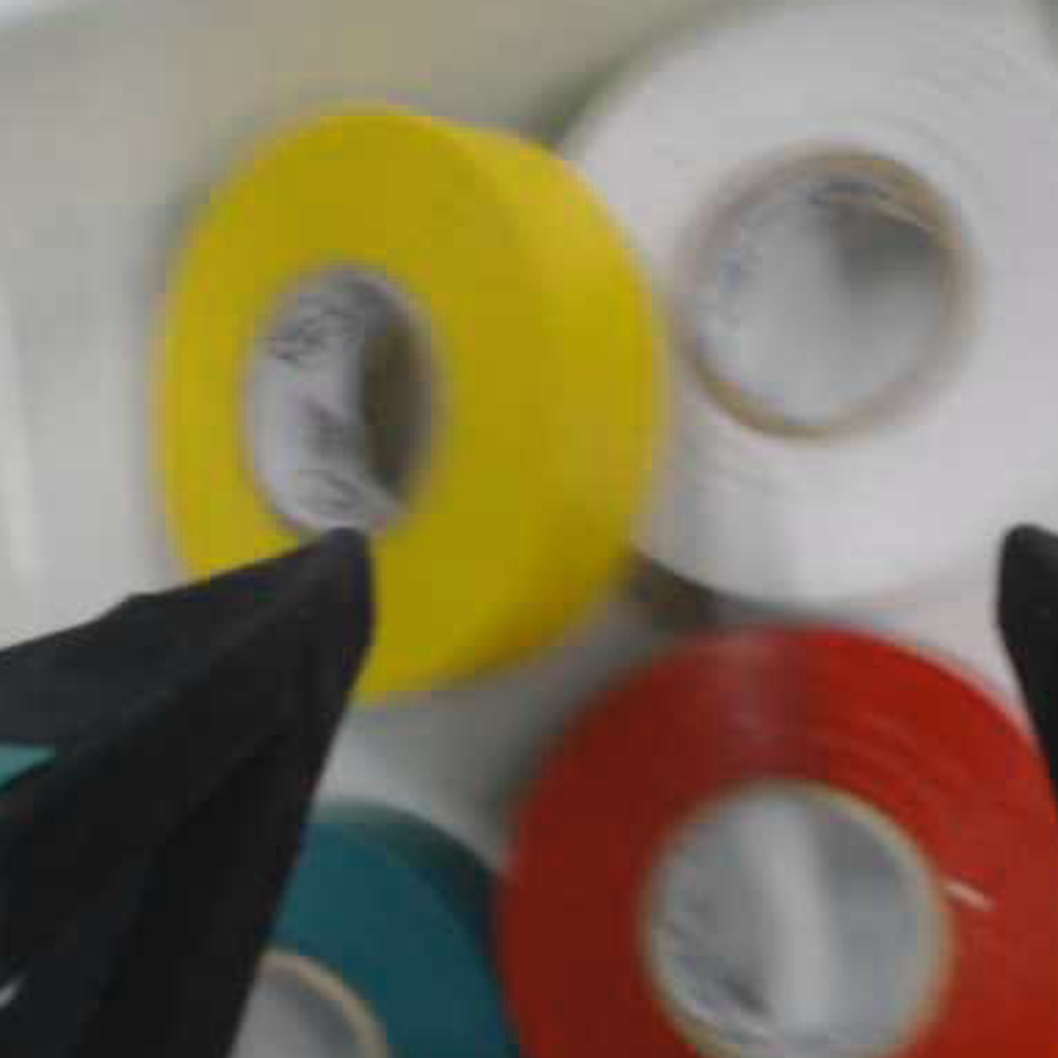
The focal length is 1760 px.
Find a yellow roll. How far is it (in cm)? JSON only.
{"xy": [490, 377], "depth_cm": 19.0}
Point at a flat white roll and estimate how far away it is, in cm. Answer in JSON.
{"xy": [932, 377], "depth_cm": 19.6}
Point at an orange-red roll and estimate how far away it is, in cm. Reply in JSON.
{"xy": [808, 890], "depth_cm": 22.0}
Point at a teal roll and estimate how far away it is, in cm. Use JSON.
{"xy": [390, 954], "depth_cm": 21.6}
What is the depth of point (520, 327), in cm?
18.7
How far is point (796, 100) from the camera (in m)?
0.203
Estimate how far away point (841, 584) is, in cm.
19.9
